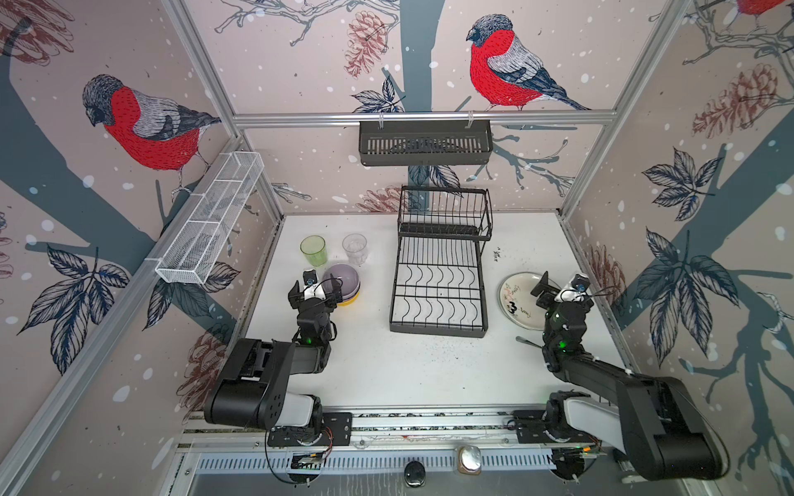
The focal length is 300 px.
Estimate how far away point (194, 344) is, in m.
0.805
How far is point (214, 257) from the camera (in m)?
0.713
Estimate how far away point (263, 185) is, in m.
1.129
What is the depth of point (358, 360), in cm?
86.0
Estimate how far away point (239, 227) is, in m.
1.019
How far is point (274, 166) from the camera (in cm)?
108.2
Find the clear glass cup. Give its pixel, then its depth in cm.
(355, 246), 109.1 cm
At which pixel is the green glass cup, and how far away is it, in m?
(313, 247), 1.019 m
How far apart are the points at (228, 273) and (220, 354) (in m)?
0.242
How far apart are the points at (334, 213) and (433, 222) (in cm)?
43.1
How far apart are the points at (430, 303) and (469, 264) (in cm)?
20.4
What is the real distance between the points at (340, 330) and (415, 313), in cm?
23.5
